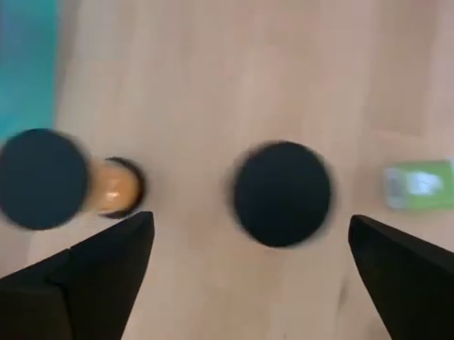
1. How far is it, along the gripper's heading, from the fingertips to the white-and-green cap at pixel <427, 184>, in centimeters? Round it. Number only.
8
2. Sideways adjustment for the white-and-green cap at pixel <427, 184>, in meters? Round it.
0.12 to the right
